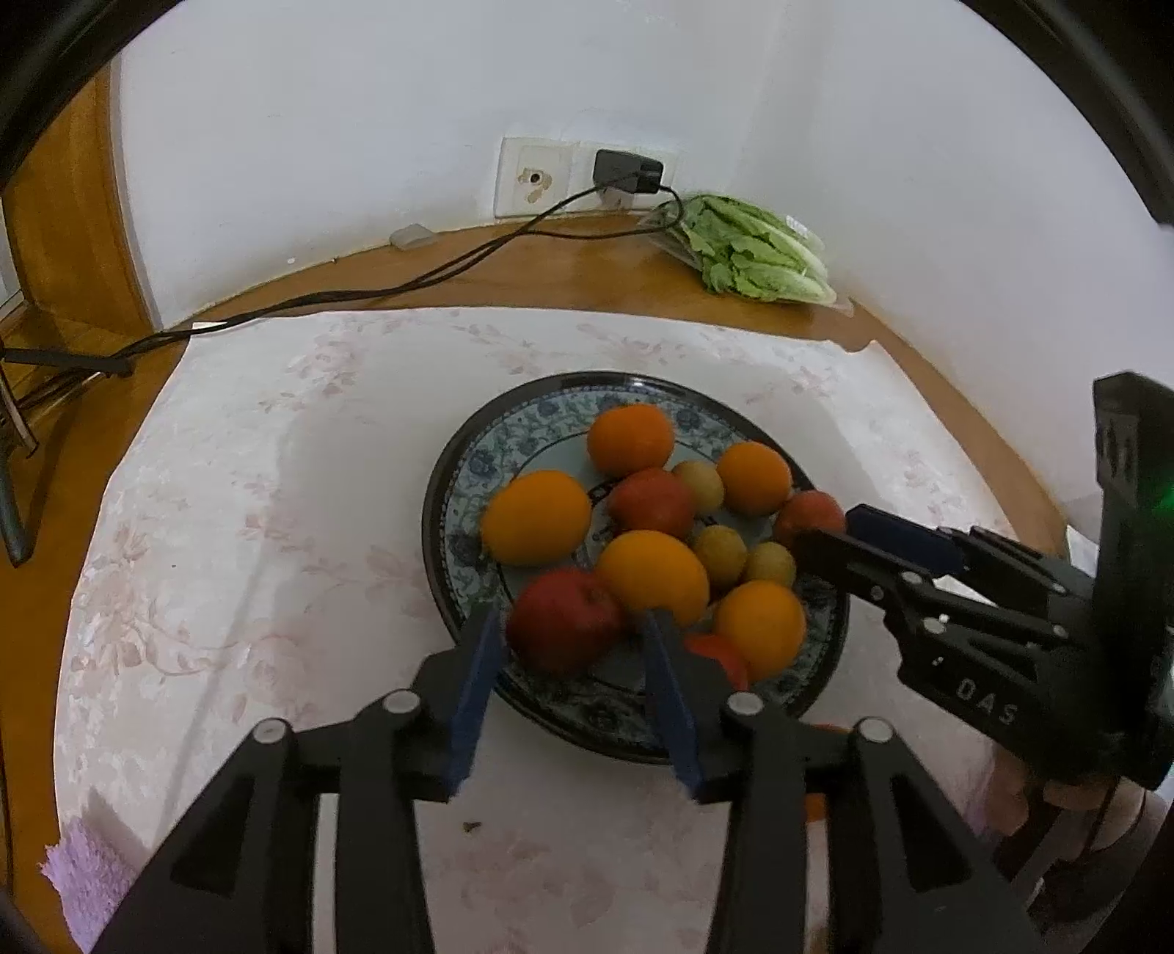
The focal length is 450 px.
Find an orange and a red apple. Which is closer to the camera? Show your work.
Orange: at (756, 475), depth ≈ 17.5 cm
Red apple: at (564, 624), depth ≈ 11.3 cm
Comparison: 11.3 < 17.5
Answer: red apple
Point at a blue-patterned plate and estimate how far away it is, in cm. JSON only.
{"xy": [532, 428], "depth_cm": 19.6}
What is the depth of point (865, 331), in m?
0.430
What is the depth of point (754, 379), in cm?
27.8
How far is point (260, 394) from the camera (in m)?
0.195
